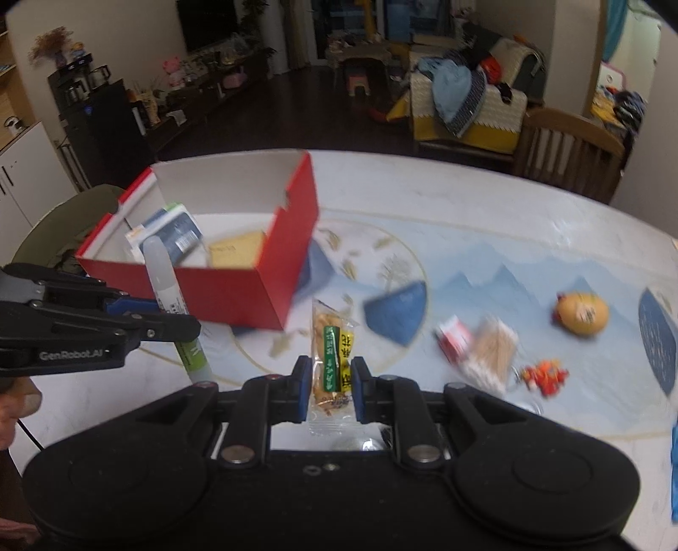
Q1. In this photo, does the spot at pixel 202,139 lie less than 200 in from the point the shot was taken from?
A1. yep

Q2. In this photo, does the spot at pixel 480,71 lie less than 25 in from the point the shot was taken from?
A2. nope

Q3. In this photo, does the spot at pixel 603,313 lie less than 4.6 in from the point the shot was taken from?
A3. nope

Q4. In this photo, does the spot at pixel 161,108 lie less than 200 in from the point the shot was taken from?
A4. yep

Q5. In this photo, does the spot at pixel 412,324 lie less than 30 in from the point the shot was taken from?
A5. yep

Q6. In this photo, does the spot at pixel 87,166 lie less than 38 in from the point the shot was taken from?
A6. nope

